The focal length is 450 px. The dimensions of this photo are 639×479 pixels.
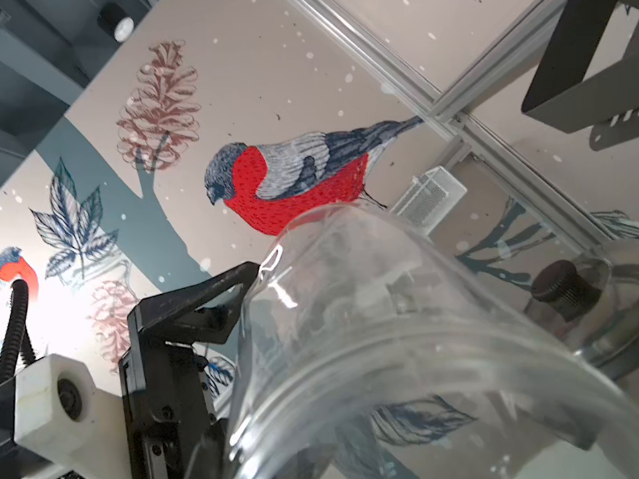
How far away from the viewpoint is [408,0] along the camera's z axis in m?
0.67

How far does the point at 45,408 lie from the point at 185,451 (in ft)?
0.31

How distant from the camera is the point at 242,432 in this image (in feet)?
0.28

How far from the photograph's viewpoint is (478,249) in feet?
2.77

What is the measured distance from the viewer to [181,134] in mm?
808

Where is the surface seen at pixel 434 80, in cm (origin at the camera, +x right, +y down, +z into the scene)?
(18.2, -25.0, 79.2)

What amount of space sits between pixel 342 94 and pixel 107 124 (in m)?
0.45

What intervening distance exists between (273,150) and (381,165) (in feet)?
0.63

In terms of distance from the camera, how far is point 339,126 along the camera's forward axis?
2.722ft

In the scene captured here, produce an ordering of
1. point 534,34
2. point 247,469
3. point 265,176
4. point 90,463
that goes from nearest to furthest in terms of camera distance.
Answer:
point 247,469, point 90,463, point 534,34, point 265,176

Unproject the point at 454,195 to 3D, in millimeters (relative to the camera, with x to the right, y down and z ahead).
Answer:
(194, -64, 732)

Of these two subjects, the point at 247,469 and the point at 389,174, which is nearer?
the point at 247,469

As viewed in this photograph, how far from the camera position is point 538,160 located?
2.593 ft

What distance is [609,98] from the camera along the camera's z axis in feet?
1.07

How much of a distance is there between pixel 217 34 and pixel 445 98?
1.378 ft

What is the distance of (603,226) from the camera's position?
0.81 metres

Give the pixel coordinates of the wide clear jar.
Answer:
(425,402)

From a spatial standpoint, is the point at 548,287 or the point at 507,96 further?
the point at 507,96
